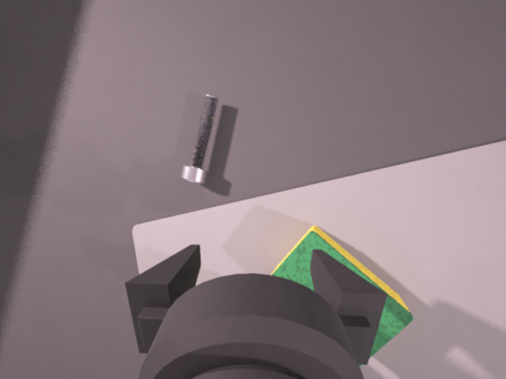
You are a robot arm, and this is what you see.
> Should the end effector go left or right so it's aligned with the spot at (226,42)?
left
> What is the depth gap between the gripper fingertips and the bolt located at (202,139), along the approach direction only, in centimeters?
12.1 cm
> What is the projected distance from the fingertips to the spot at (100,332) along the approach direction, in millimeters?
99 mm
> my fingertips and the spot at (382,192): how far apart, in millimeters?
136 mm
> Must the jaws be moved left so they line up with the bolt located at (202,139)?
yes
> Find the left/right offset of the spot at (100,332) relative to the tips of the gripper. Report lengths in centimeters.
left by 22.7 cm
